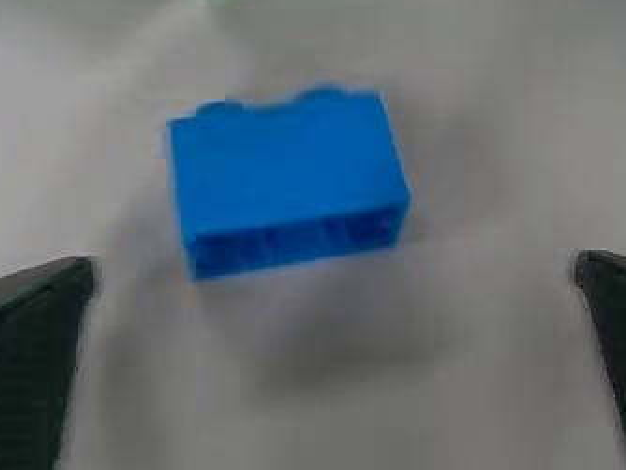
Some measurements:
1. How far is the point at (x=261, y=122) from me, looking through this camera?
Depth: 4.1in.
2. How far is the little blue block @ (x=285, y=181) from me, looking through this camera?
Depth: 4.0in.
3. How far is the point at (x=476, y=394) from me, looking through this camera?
Depth: 4.2in.
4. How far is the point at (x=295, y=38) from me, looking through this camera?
Depth: 5.3in.
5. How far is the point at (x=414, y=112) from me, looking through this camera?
Depth: 5.1in.
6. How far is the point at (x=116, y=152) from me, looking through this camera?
Depth: 4.9in.
